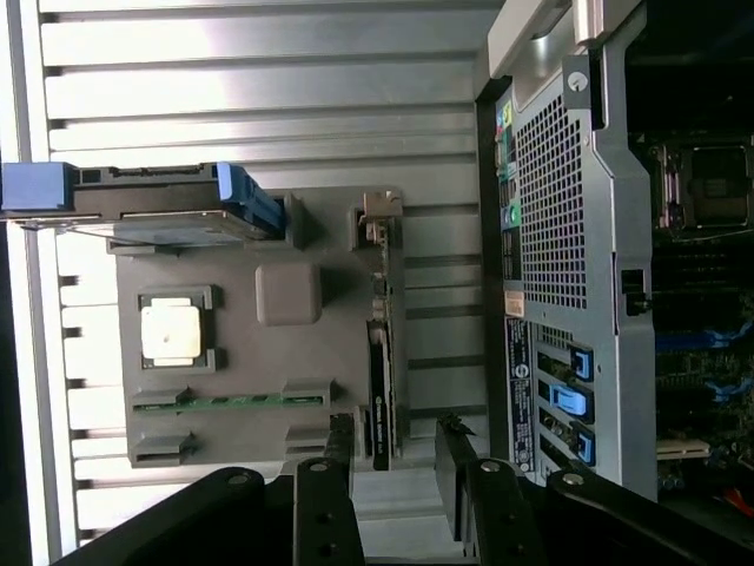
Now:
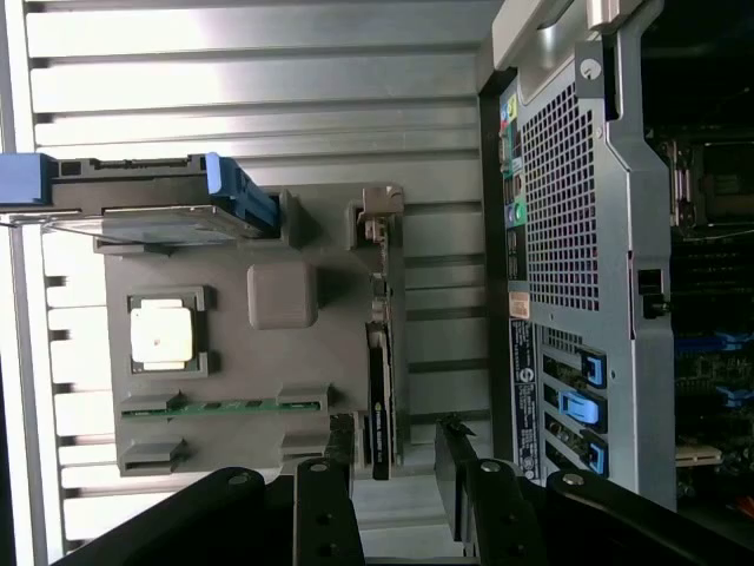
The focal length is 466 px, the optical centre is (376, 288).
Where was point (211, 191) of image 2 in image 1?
[222, 197]
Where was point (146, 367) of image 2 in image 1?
[156, 363]
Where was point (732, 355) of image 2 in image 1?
[720, 352]
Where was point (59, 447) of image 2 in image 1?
[72, 440]
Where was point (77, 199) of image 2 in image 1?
[97, 205]
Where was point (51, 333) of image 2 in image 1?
[64, 330]
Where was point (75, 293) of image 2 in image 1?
[88, 292]
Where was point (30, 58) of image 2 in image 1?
[44, 66]
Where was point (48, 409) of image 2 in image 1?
[62, 404]
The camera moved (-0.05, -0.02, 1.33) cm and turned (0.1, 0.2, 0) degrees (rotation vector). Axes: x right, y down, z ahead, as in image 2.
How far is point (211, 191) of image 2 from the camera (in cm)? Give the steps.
Same point in image 1: (222, 197)
Lens distortion: small
Corrected for the turn = (222, 197) rotated by (-0.1, -0.2, 0) degrees = (220, 198)
Shift in x = 220 - 211 = 9 px, too small to triangulate
Depth by eye: about 18.0 cm
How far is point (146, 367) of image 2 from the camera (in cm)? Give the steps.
Same point in image 1: (156, 363)
Lens distortion: small
Corrected for the turn = (156, 363) rotated by (-0.1, -0.2, 0) degrees = (154, 364)
Shift in x = 154 - 146 = 8 px, too small to triangulate
Depth by eye: about 32.3 cm
